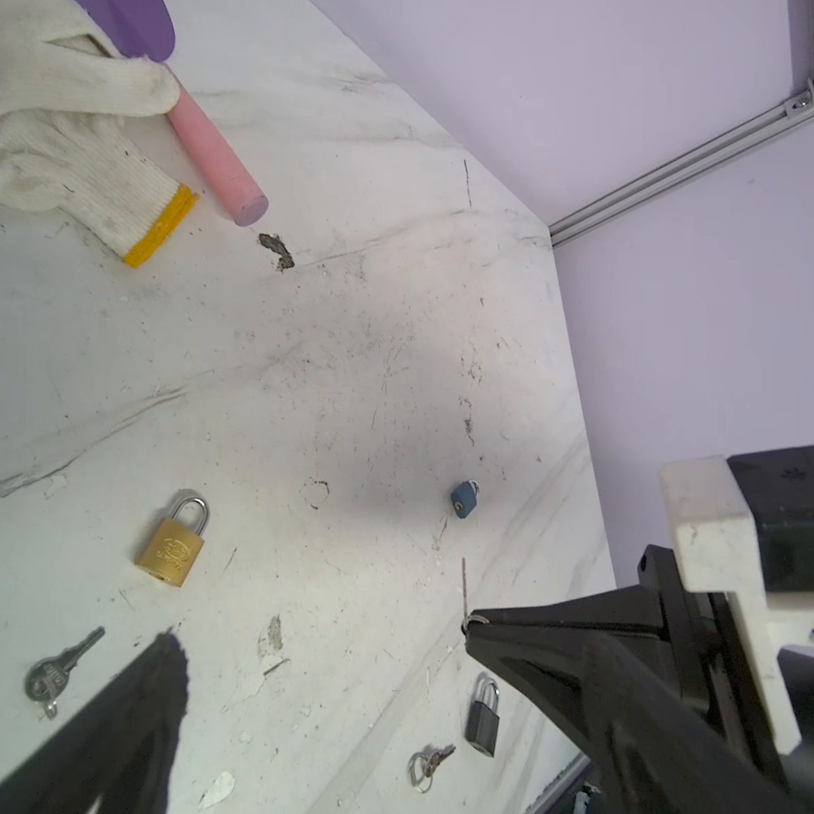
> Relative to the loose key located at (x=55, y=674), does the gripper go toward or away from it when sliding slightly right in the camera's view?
away from
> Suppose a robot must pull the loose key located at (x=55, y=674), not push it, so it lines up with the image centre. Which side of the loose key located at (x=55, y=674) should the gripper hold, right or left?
right
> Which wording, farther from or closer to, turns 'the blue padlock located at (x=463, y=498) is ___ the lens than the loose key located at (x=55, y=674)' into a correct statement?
farther from
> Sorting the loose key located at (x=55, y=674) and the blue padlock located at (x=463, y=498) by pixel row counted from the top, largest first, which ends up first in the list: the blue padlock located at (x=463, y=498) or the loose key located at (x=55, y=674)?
the loose key
